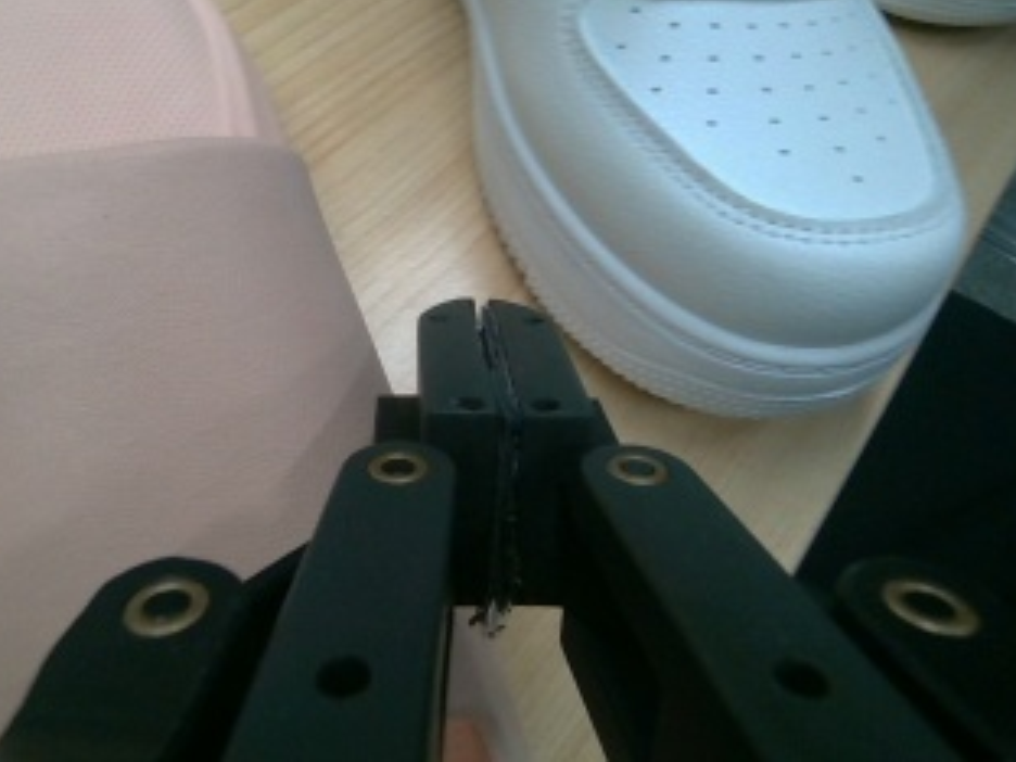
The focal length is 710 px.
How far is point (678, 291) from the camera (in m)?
0.139
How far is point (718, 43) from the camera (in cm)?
13.8
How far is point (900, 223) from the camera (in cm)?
13.1
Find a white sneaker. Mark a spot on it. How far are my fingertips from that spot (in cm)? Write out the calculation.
Where the fingertips would meet: pixel (464, 341), depth ≈ 10.8 cm
White sneaker: pixel (750, 161), depth ≈ 13.2 cm
Ahead = object depth − fingertip depth = 13.2 − 10.8 = 2.4 cm
Right of the fingertips ≈ 5.5 cm
Down from the fingertips ≈ -3.5 cm
Total distance = √(ahead² + right² + down²) = √(2.4² + 5.5² + (-3.5)²) = 6.9 cm
